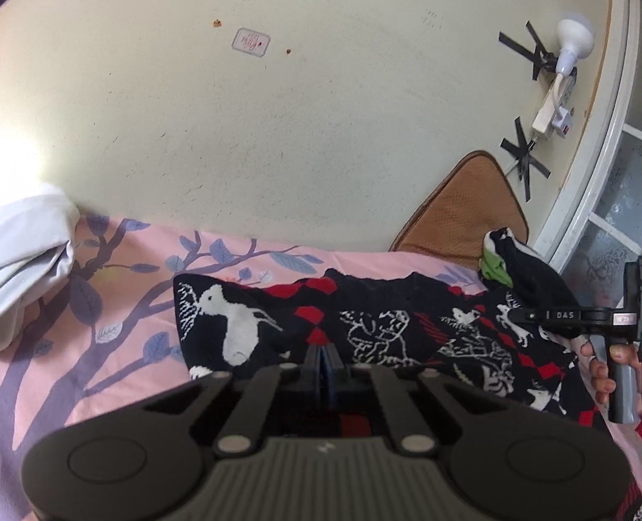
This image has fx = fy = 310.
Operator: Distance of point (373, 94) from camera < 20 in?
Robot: yes
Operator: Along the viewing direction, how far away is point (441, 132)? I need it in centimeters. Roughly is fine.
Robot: 38 cm
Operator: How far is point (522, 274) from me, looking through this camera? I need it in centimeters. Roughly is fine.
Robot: 41 cm
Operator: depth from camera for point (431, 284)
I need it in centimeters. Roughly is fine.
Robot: 35 cm
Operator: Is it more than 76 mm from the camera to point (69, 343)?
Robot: yes
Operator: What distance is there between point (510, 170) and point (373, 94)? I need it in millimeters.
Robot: 327 mm
